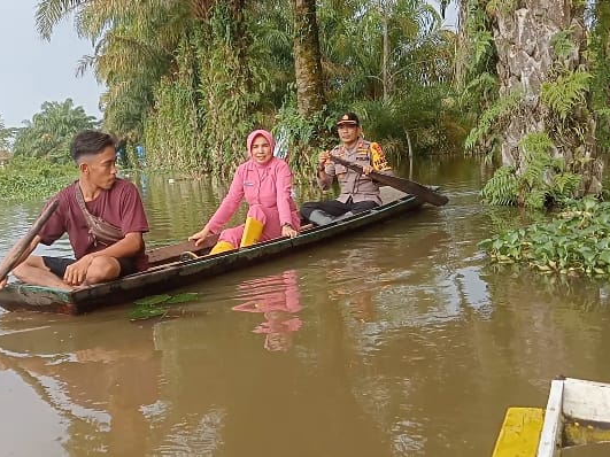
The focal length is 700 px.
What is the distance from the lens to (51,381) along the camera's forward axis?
3691 millimetres

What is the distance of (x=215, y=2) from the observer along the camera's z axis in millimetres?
16340

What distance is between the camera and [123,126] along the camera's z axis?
40.6m

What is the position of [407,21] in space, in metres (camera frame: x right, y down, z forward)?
(3.07, -6.24, 21.43)

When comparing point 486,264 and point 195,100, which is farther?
point 195,100

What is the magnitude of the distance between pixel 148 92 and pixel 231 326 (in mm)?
29857

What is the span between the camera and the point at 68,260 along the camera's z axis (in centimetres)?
522

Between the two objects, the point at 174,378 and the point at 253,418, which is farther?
the point at 174,378

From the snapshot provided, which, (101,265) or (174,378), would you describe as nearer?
(174,378)

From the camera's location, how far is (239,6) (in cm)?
1609

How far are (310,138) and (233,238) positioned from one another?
6.84 metres

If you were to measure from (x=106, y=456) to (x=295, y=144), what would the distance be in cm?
1114

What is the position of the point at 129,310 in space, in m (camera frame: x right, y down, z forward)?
(-1.26, 0.59, 4.98)

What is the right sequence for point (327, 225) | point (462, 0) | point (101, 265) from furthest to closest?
1. point (462, 0)
2. point (327, 225)
3. point (101, 265)

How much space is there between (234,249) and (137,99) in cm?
3014

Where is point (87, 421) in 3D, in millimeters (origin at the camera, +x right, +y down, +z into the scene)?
(-973, 869, 3106)

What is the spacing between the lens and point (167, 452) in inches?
109

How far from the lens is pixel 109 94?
108 ft

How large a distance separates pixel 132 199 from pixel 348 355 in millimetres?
2088

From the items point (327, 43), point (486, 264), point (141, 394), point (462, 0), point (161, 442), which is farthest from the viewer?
point (327, 43)

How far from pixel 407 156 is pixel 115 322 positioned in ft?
55.4

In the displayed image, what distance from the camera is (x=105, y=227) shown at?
4.99 metres

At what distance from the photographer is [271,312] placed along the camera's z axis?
4.79 m
